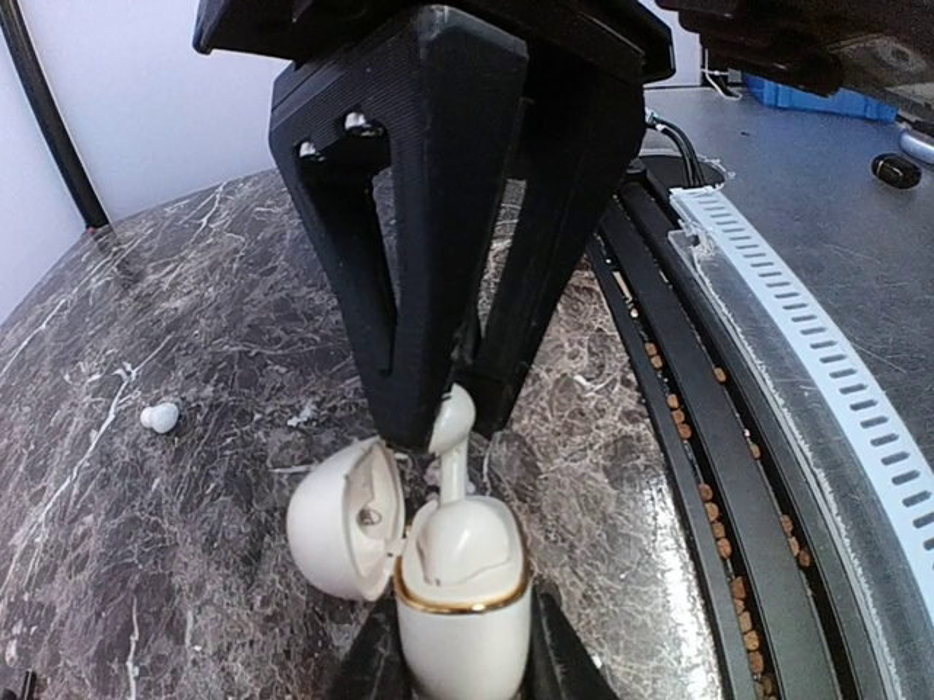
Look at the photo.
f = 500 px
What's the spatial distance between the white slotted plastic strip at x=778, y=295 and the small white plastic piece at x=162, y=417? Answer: 14.6 inches
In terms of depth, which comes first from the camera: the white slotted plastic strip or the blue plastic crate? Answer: the white slotted plastic strip
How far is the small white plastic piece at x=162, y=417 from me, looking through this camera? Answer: 10.2 inches
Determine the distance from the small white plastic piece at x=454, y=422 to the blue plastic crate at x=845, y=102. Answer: 27.6 inches
